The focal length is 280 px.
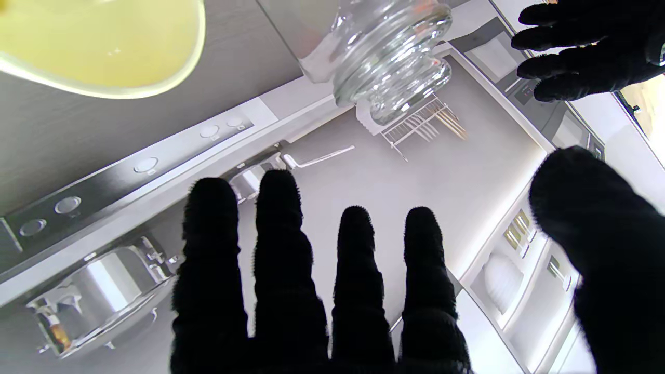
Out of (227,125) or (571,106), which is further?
(571,106)

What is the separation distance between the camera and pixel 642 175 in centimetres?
90.8

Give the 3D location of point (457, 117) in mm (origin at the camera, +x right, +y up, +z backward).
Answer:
(276, 155, -658)

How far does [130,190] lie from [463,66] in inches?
30.44

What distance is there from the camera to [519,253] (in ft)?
1.93

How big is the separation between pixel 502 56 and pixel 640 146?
1.747 feet

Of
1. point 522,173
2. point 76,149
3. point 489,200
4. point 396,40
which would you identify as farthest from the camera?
point 522,173

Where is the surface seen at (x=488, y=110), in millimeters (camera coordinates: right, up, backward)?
(373, 184, -710)

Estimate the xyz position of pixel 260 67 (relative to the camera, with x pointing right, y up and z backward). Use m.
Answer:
(-0.116, 0.173, -0.417)

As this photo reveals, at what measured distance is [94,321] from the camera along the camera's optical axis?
343 mm

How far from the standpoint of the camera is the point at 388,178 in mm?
525

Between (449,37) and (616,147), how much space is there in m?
0.69

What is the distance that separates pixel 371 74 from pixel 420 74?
0.116ft

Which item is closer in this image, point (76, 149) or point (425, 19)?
point (425, 19)

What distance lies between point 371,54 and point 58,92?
263 millimetres

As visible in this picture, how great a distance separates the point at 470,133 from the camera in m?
0.66

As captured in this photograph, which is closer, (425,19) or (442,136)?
(425,19)

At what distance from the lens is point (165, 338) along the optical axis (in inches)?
13.98

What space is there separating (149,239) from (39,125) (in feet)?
0.62

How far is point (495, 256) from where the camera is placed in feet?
1.83

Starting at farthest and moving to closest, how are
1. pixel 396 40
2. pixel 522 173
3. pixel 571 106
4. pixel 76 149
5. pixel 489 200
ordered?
pixel 571 106 > pixel 522 173 > pixel 489 200 > pixel 76 149 > pixel 396 40

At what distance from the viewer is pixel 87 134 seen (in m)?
0.31

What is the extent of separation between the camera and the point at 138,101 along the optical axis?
12.45 inches
